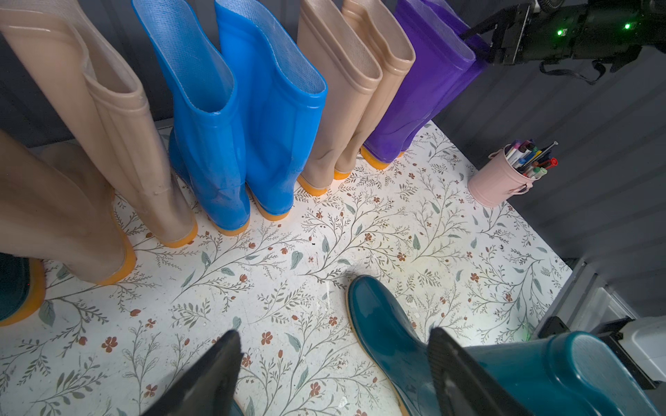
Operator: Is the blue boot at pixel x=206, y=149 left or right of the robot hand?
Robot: left
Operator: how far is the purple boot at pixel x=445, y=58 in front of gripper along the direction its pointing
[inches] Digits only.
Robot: 13.1
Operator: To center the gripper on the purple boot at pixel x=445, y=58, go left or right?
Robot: right
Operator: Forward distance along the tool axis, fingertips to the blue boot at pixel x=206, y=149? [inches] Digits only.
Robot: 6.0
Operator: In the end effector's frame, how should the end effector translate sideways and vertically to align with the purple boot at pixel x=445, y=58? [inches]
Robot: 6.5 to the right, 4.6 up
